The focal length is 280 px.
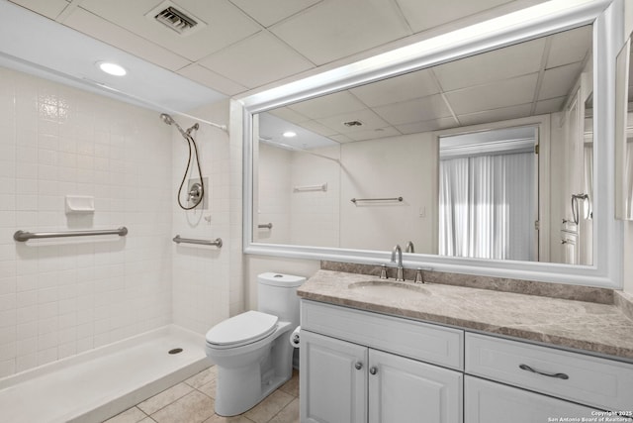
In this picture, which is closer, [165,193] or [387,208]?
[387,208]

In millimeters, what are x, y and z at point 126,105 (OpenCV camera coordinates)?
(-1702, -946, 2518)

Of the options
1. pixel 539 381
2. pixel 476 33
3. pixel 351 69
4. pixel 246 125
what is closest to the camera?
pixel 539 381

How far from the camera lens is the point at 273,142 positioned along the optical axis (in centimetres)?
242

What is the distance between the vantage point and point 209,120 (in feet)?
8.45

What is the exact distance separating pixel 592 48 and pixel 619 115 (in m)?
0.38

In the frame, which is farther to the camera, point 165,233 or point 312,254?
point 165,233

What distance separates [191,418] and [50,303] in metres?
1.40

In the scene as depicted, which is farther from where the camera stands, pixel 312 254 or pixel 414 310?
pixel 312 254

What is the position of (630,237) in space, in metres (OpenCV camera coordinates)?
(1.23, 0.10, 1.10)

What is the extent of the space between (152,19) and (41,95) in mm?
1324

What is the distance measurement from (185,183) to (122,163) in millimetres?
530

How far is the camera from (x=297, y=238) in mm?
2262

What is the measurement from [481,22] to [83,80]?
2.19 m

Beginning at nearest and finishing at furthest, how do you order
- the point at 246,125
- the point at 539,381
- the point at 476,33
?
the point at 539,381 < the point at 476,33 < the point at 246,125

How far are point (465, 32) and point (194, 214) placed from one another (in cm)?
247

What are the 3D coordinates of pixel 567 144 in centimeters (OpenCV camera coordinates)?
(121, -33, 136)

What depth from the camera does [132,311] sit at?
2.54 meters

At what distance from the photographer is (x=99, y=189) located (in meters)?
2.34

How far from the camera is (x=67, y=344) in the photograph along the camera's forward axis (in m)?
2.15

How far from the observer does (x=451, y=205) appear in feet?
5.47

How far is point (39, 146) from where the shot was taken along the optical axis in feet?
6.64

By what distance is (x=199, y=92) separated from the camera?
2.31 metres
